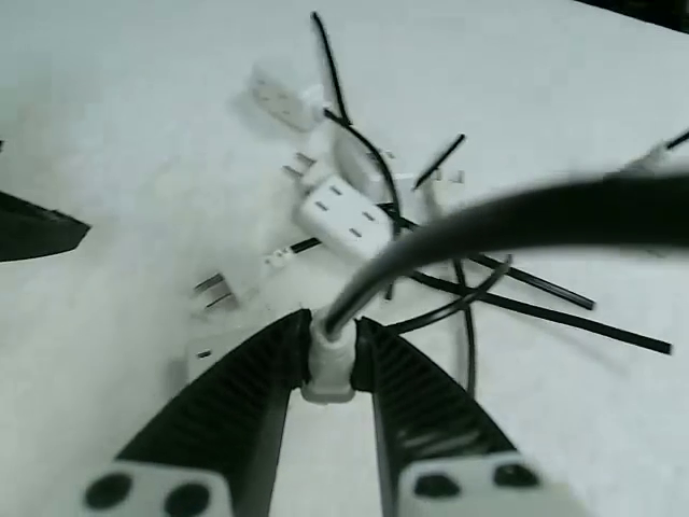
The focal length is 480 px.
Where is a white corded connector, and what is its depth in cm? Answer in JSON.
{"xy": [331, 355], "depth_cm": 12.0}
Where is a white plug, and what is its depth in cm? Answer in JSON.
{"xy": [285, 92], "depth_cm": 28.1}
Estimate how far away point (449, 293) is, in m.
0.248
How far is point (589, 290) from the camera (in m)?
0.250
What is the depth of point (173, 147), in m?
0.294
